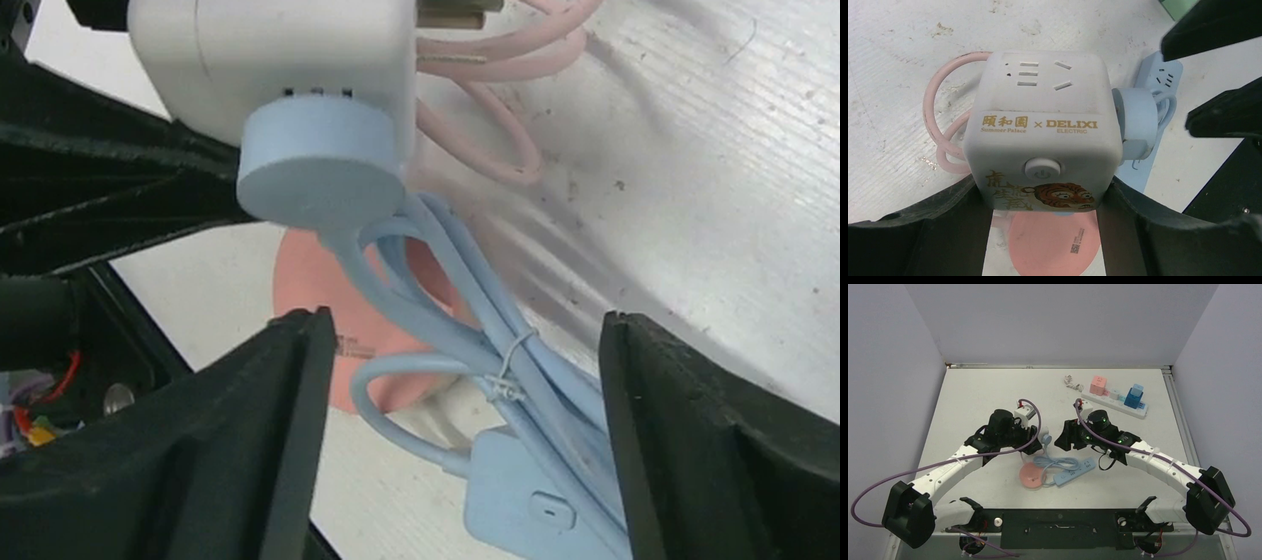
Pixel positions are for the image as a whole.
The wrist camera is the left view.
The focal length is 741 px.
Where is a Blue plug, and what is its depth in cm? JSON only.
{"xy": [325, 165], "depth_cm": 15.2}
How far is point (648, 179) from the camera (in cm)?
28.7
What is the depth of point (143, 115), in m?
0.163
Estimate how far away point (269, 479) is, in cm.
10.3
